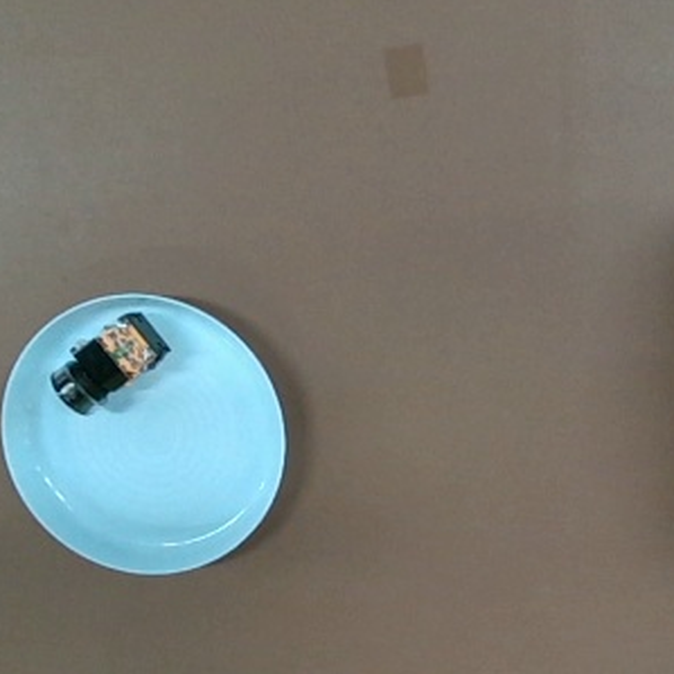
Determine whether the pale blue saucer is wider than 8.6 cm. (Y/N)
Y

